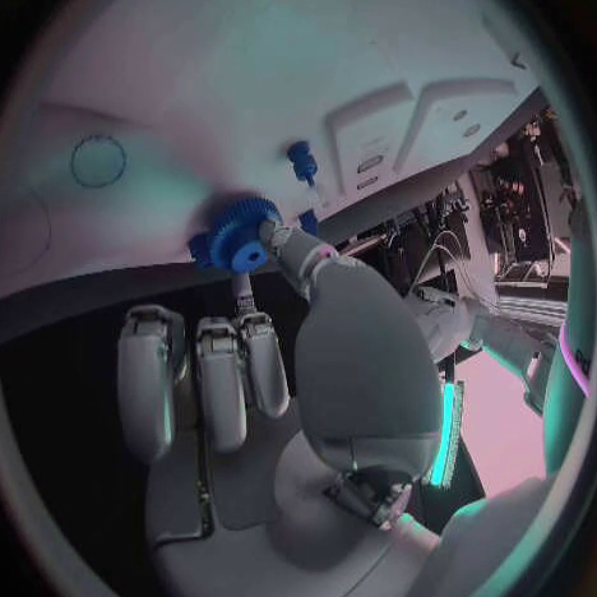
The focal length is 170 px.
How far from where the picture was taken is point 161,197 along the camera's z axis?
0.069 metres

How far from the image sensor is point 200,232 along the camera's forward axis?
0.406 feet

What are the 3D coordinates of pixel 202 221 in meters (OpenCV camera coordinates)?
(-0.072, -0.047, 0.112)

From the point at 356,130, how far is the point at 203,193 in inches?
3.82

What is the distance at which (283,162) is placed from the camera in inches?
3.91

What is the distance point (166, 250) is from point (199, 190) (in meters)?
0.063

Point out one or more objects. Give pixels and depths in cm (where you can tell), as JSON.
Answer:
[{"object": "board", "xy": [156, 110]}, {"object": "gear", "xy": [237, 236]}, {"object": "small blue peg", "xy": [300, 160], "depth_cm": 9.1}]

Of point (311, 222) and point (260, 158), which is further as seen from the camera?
point (311, 222)

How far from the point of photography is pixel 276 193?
13.1 centimetres

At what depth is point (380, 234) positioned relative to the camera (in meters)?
1.349

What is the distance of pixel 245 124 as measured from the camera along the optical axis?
0.061 m

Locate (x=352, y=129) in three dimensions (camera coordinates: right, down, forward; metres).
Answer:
(0.032, -0.078, 0.079)

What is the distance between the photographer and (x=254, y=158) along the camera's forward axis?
3.33 inches

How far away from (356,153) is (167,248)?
0.158 meters

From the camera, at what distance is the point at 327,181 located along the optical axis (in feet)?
0.480

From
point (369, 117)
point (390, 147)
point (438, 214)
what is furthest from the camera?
point (438, 214)

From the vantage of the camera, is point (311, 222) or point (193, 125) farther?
point (311, 222)
